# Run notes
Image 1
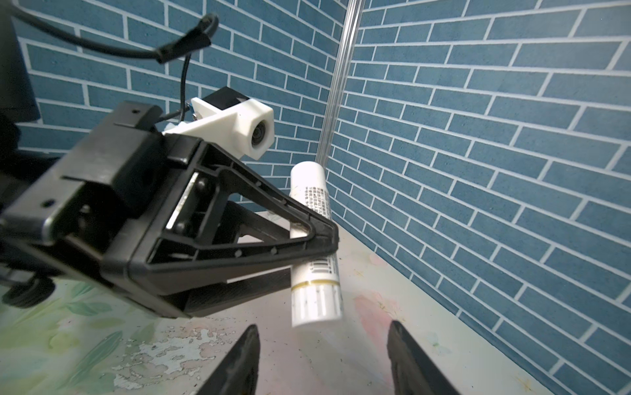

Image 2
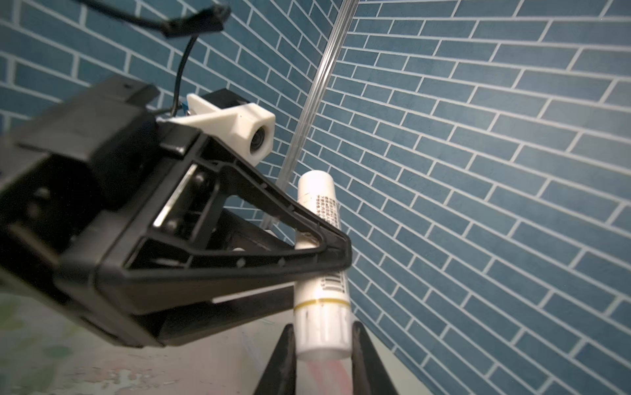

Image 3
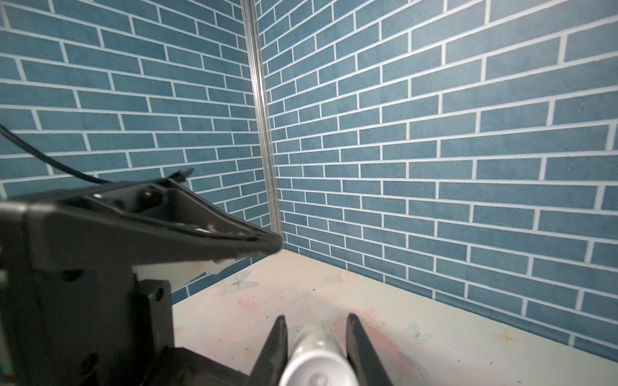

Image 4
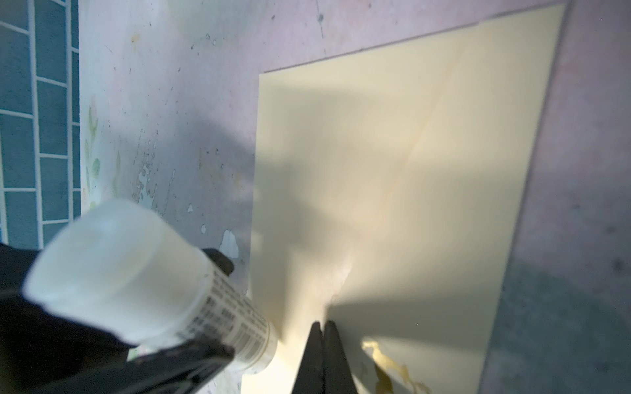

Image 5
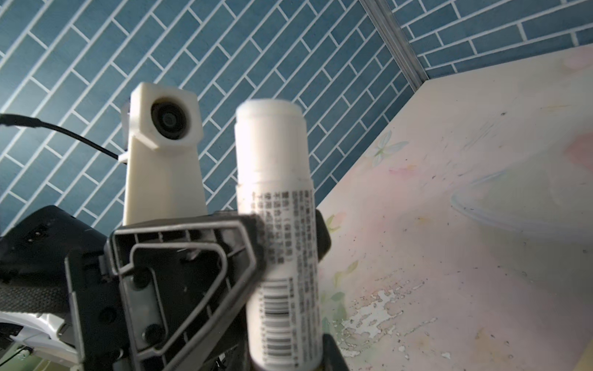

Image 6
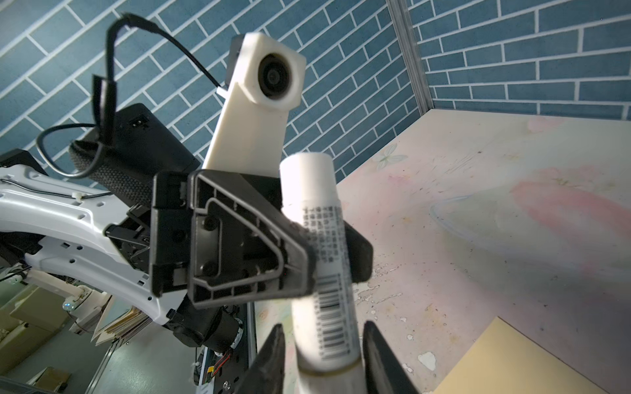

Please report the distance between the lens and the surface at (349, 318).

7.9 centimetres

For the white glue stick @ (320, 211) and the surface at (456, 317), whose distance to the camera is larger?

the surface at (456, 317)

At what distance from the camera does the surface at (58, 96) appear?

46.9 centimetres

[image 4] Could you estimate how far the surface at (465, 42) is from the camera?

6.5 centimetres

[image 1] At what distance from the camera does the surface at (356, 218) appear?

72.8 centimetres

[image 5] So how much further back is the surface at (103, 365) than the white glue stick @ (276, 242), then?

2.1 centimetres

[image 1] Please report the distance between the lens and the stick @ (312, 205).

12.7 centimetres

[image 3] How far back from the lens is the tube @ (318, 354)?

7.2 centimetres

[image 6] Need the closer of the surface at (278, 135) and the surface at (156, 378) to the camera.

the surface at (278, 135)

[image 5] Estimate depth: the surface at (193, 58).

55.8 centimetres

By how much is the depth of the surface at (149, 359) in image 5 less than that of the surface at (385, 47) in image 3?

40.1 centimetres

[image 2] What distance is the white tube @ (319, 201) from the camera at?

12.1 centimetres

